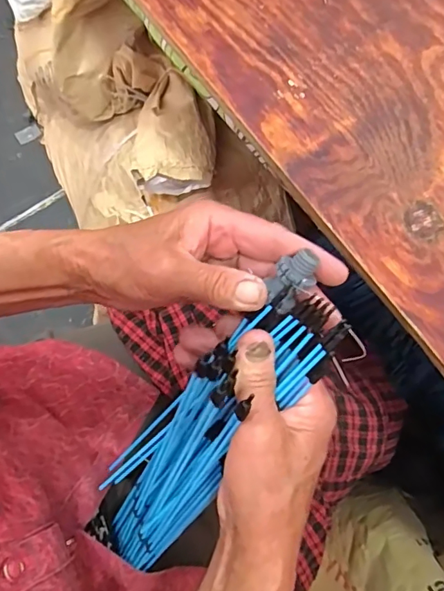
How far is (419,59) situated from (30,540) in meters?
0.44

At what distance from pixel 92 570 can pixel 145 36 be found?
0.68 metres

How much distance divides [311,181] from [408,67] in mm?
137

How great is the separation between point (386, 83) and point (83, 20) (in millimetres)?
525

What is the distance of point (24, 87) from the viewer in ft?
3.97

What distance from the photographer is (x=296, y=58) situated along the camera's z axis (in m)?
0.39

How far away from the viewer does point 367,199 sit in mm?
352

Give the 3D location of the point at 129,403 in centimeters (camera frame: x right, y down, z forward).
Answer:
(-9.4, 11.0, 50.1)

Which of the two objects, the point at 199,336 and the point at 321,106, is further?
the point at 321,106

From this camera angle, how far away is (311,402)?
0.28 meters

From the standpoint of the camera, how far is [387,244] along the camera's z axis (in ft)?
1.11

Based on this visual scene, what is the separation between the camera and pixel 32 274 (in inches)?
12.06

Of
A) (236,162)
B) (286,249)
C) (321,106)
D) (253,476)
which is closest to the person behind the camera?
(253,476)

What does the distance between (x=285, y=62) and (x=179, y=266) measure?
8.99 inches

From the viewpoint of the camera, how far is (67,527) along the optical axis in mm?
369

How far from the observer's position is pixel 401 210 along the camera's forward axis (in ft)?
1.14

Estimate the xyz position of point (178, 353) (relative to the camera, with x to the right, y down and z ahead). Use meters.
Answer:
(-0.028, 0.037, 0.317)

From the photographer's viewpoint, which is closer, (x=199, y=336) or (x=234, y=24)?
(x=199, y=336)

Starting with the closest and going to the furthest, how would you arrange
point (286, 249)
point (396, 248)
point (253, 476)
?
point (253, 476)
point (286, 249)
point (396, 248)

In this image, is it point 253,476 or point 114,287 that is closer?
point 253,476

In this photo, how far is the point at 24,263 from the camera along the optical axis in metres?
0.30

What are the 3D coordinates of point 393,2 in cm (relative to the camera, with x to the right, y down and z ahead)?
(14.8, -25.2, 40.6)

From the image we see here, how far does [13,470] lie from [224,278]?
0.19 metres
